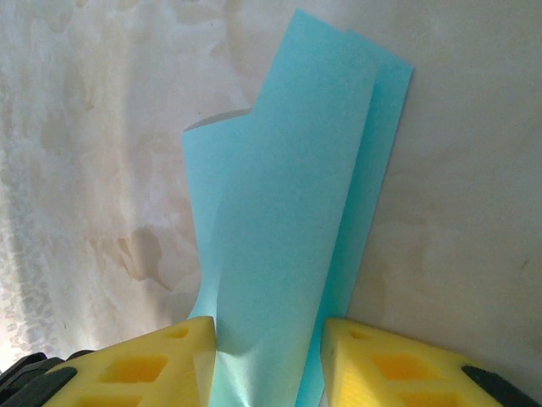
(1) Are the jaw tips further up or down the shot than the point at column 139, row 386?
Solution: up
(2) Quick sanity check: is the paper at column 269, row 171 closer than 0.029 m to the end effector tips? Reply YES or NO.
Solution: NO
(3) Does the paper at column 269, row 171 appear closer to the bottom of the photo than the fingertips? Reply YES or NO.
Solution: NO
